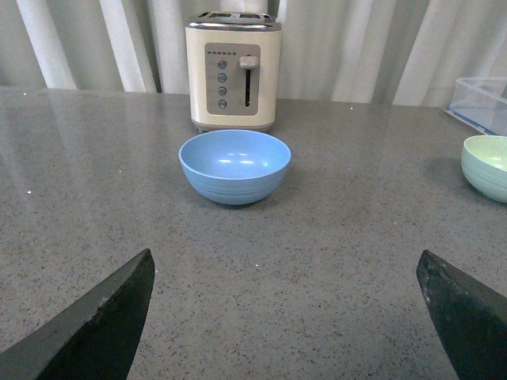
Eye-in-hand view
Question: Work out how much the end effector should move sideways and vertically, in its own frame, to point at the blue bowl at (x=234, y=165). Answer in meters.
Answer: Left: 0.035 m, down: 0.117 m.

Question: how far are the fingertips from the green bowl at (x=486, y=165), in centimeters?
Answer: 40.5 cm.

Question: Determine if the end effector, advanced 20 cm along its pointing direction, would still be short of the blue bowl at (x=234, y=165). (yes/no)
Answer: Yes.

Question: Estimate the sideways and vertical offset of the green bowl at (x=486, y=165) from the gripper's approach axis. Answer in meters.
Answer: Right: 0.281 m, down: 0.094 m.

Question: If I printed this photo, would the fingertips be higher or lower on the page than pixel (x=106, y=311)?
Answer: Higher.

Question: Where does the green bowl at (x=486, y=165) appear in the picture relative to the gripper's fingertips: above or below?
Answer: Above.

